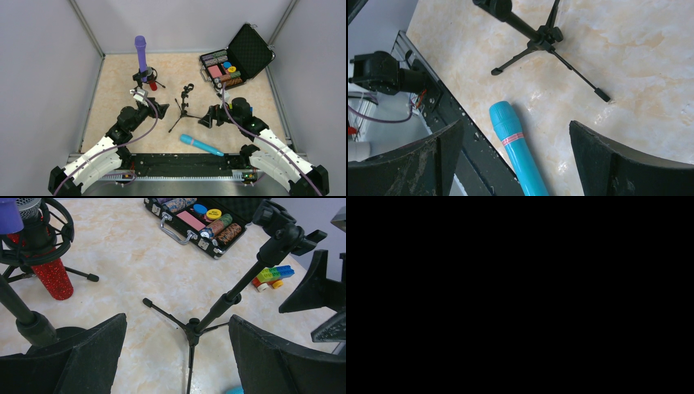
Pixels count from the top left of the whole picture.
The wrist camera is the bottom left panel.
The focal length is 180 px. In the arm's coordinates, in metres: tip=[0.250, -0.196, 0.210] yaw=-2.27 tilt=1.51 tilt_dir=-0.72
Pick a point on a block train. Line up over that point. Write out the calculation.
Block train: pixel (272, 276)
Going straight down, the gripper lands at: (146, 372)
Offset right in the image: about 0.309 m
Offset up in the image: about 0.248 m
Image right, in the arm's axes = (cos(yaw), sin(yaw)) = (cos(-2.27), sin(-2.27)) = (-0.644, -0.765)
Image up, in the arm's axes = (-sin(yaw), cos(yaw)) = (0.765, -0.644)
Move = offset right * image right + offset up * image up = 0.309 * (-0.644, -0.765) + 0.248 * (0.765, -0.644) = (-0.009, -0.396) m
Target = tip + move = (0.250, -0.196) + (-0.009, -0.396) = (0.241, -0.592) m
Length of the move = sqrt((-0.009)^2 + (-0.396)^2) = 0.396 m
Lined up before the move (within 0.02 m)? 0.396 >= 0.02, so no
